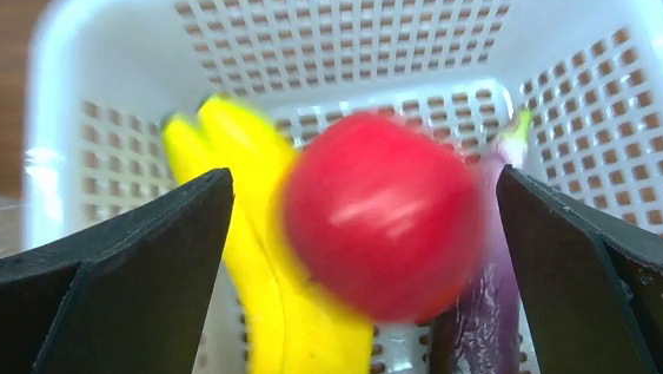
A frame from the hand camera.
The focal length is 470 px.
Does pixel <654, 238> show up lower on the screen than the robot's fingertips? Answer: Yes.
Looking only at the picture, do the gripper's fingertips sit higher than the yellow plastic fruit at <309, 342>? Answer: Yes.
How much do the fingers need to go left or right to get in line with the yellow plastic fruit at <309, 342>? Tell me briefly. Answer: About 0.9 in left, I think.
